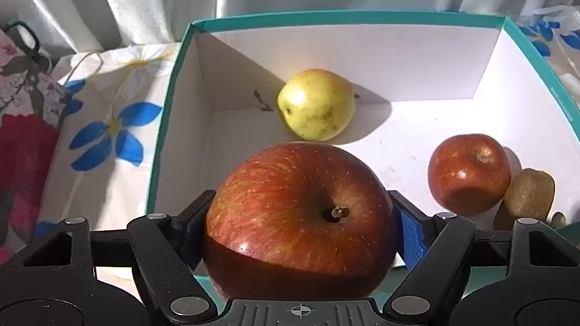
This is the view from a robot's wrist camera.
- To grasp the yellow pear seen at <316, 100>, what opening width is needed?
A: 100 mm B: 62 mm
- B
